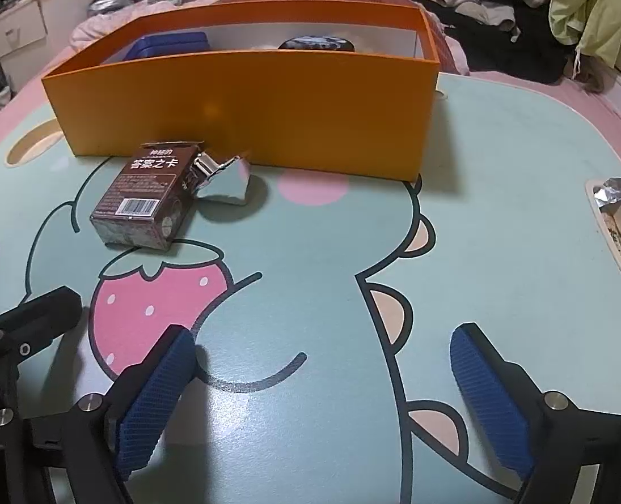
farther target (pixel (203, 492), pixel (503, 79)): Pixel (503, 79)
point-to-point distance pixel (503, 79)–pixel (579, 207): 26.2 inches
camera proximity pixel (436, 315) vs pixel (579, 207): Pixel (436, 315)
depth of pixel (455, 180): 7.0 inches
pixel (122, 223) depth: 5.5 inches
